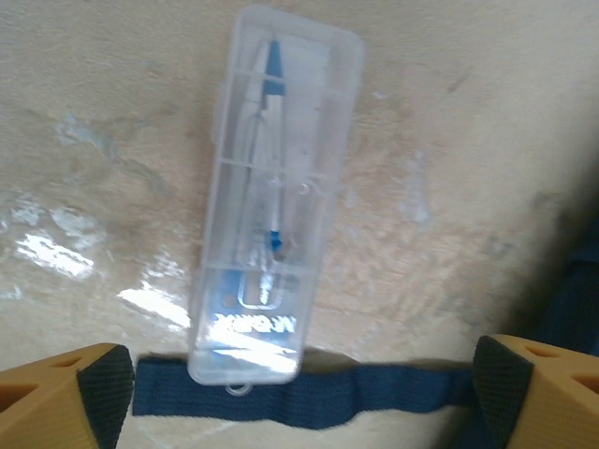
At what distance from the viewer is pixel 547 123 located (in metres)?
0.161

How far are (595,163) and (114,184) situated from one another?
0.697ft

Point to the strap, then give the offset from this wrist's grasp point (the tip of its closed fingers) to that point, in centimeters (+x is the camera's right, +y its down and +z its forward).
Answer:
(373, 397), offset (3.6, 4.8, 7.6)

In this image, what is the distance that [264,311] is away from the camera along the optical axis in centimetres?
14.7

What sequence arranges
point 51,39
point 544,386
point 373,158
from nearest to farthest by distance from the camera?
point 544,386 → point 51,39 → point 373,158

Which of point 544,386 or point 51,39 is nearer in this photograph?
point 544,386

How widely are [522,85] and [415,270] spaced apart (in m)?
0.091

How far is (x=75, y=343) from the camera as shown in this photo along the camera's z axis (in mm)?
131

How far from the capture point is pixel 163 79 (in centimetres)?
11.7

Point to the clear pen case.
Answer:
(272, 187)

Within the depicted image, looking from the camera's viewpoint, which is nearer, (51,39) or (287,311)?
(51,39)

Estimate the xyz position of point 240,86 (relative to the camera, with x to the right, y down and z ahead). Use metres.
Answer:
(-0.019, -0.046, 0.124)

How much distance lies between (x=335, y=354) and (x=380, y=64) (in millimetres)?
122

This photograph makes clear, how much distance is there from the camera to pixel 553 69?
6.08 inches

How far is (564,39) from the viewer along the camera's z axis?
152mm

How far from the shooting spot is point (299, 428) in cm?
16.8

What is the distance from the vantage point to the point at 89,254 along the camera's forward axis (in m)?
0.125

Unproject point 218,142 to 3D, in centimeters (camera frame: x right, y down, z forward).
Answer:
(-2.6, -2.7, 12.5)

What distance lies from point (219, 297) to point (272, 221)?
3.6 centimetres
